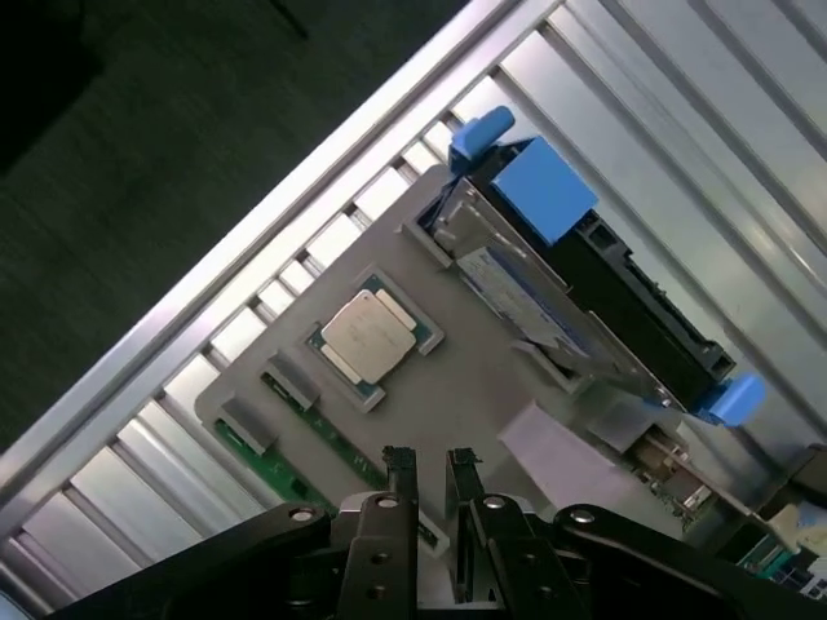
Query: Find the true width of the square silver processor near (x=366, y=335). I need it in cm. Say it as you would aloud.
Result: four centimetres
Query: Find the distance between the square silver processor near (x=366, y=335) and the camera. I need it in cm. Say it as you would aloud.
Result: twenty-eight centimetres
